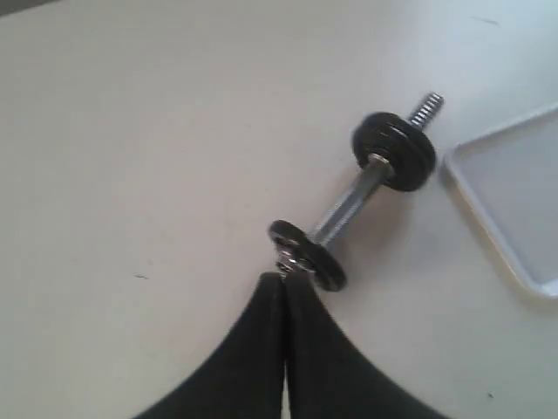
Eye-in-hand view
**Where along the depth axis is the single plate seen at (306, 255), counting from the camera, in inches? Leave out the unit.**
14.9

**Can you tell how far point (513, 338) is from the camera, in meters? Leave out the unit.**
0.420

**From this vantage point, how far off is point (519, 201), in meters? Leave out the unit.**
0.484

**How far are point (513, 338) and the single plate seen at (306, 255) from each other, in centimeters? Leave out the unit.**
22.4

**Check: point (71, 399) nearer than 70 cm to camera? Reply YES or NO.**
YES.

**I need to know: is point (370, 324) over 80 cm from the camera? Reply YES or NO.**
NO.

